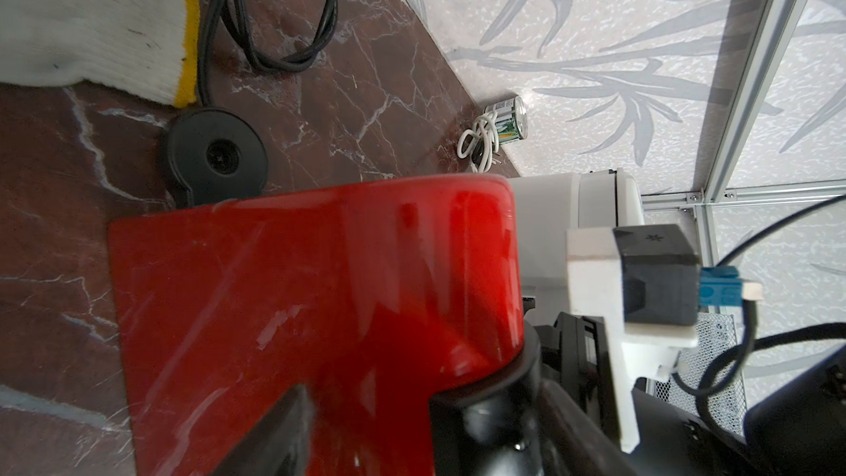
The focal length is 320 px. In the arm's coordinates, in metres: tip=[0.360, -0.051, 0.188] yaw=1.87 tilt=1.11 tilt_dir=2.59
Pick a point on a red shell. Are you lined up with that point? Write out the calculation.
Red shell: pixel (315, 306)
Spot straight below the gripper: (423, 398)
Error right in the image ≈ -0.021 m
Error up in the image ≈ 0.025 m
Image right, in the arm's axes = (cos(yaw), sin(yaw)) = (cos(1.87), sin(1.87)) = (-0.295, 0.956)
Image up, in the arm's axes = (-sin(yaw), cos(yaw)) = (-0.956, -0.295)
Move = error right * image right + error up * image up = -0.021 * (-0.295, 0.956) + 0.025 * (-0.956, -0.295) = (-0.018, -0.027) m
Goal = tip + move = (0.360, -0.051) + (-0.018, -0.027) = (0.342, -0.078) m
Length of the move = sqrt((-0.018)^2 + (-0.027)^2) = 0.032 m
Lined up (within 0.02 m)? 0.032 >= 0.02, so no
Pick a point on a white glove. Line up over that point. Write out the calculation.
White glove: pixel (79, 11)
Spot straight below the gripper: (423, 398)
Error right in the image ≈ -0.063 m
Error up in the image ≈ 0.155 m
Image right, in the arm's axes = (cos(yaw), sin(yaw)) = (cos(1.87), sin(1.87)) = (-0.295, 0.956)
Image up, in the arm's axes = (-sin(yaw), cos(yaw)) = (-0.956, -0.295)
Move = error right * image right + error up * image up = -0.063 * (-0.295, 0.956) + 0.155 * (-0.956, -0.295) = (-0.130, -0.106) m
Goal = tip + move = (0.360, -0.051) + (-0.130, -0.106) = (0.230, -0.157) m
Length of the move = sqrt((-0.130)^2 + (-0.106)^2) = 0.168 m
Lined up already (within 0.02 m)? 0.168 >= 0.02, so no
